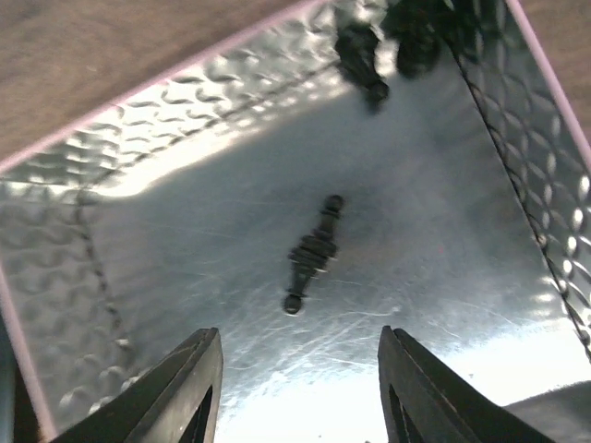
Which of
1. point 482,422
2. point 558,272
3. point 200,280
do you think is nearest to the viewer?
point 482,422

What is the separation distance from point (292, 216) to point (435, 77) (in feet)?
0.254

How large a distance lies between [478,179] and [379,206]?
0.126 feet

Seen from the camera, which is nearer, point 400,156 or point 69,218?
point 400,156

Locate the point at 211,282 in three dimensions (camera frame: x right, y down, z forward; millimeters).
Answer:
(-35, 26, 154)

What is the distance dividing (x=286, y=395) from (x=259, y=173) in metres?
0.093

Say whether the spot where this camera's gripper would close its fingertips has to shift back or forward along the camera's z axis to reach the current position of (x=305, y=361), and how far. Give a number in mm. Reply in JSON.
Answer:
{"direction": "forward", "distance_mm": 52}

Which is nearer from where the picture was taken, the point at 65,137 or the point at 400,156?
the point at 65,137

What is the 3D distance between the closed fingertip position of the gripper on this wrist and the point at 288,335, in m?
0.054

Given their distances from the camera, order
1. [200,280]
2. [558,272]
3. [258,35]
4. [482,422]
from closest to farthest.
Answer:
[482,422]
[258,35]
[558,272]
[200,280]

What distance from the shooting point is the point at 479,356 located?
136 millimetres

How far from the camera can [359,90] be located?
143mm

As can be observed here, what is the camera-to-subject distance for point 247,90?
135mm

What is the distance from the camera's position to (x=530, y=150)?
0.112 metres

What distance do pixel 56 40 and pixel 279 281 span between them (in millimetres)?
154

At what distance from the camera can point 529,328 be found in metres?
0.133

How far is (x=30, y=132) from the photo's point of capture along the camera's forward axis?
0.560ft

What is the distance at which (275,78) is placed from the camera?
0.135 m

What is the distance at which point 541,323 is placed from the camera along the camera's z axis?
132 mm

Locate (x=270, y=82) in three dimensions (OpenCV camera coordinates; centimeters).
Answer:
(-0.9, -5.3, 13.7)

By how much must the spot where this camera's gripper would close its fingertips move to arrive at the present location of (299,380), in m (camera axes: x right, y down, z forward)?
(0.001, 0.031, 0.053)

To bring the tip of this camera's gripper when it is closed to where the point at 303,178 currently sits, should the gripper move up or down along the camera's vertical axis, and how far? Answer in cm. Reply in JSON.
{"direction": "up", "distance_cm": 5.2}

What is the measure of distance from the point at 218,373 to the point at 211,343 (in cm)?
1.6

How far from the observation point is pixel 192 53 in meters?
0.156

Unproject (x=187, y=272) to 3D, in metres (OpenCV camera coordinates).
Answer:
(-0.046, 0.022, 0.157)

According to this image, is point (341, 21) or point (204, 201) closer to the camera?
point (341, 21)

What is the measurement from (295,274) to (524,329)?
8.8 centimetres
